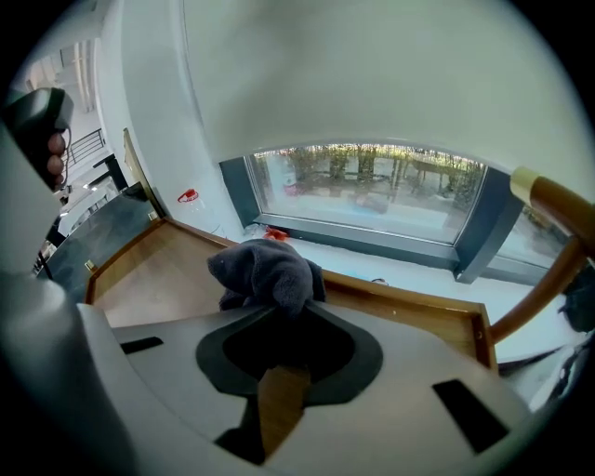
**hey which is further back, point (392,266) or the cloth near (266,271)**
point (392,266)

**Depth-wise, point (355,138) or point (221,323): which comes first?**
point (221,323)

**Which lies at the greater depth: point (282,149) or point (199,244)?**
point (282,149)

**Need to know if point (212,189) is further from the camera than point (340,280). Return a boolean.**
true

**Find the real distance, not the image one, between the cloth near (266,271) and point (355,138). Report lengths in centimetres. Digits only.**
26.6

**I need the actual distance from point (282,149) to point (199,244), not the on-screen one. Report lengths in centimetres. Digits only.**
26.9

